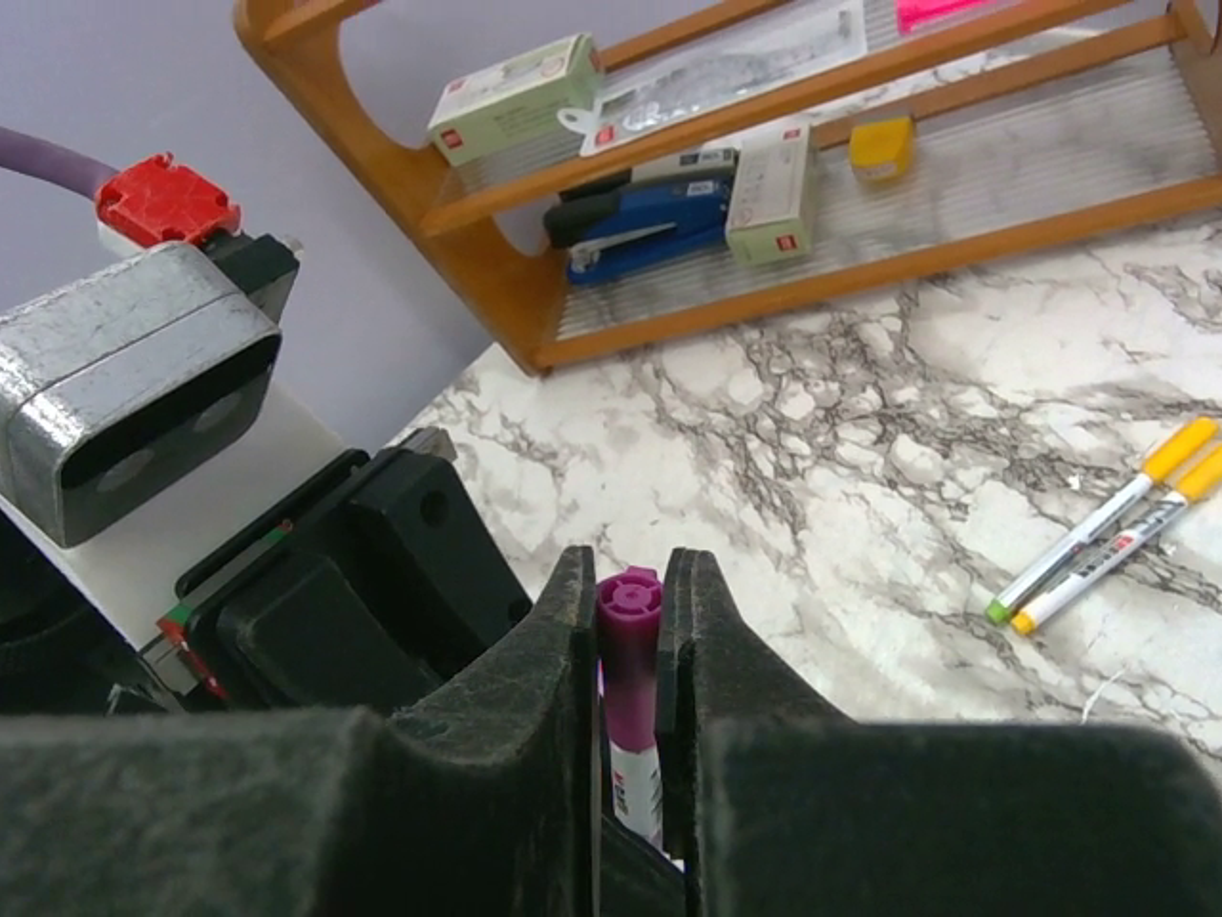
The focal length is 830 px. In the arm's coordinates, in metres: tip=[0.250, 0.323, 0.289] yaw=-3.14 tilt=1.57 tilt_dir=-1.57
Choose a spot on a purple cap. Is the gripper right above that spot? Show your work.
Purple cap: pixel (627, 593)
Spot straight below the gripper: (940, 893)
Offset right in the image ≈ 0.003 m
Offset up in the image ≈ -0.013 m, ignoring height (the point only appears above the landing spot because of the viewpoint)
Image right, in the arm's axes = (cos(yaw), sin(yaw)) = (cos(-3.14), sin(-3.14)) = (-1.000, -0.002)
Image up, in the arm's axes = (-sin(yaw), cos(yaw)) = (0.002, -1.000)
Move = offset right · image right + offset up · image up = 0.003 · (-1.000, -0.002) + (-0.013) · (0.002, -1.000) = (-0.003, 0.013) m
Target = tip + move = (0.250, 0.323) + (-0.003, 0.013) = (0.247, 0.336) m
Distance to move = √((-0.003)² + 0.013²) = 0.013 m
Lined up (within 0.02 m)? 0.013 < 0.02, so yes
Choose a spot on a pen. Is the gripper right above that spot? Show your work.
Pen: pixel (1196, 434)
Spot straight below the gripper: (940, 893)
Offset right in the image ≈ 0.164 m
Offset up in the image ≈ 0.181 m
Image right, in the arm's axes = (cos(yaw), sin(yaw)) = (cos(-3.14), sin(-3.14)) = (-1.000, -0.002)
Image up, in the arm's axes = (-sin(yaw), cos(yaw)) = (0.002, -1.000)
Move = offset right · image right + offset up · image up = 0.164 · (-1.000, -0.002) + 0.181 · (0.002, -1.000) = (-0.164, -0.181) m
Target = tip + move = (0.250, 0.323) + (-0.164, -0.181) = (0.086, 0.142) m
Distance to move = √((-0.164)² + (-0.181)²) = 0.244 m
Lined up (within 0.02 m)? 0.244 ≥ 0.02, so no
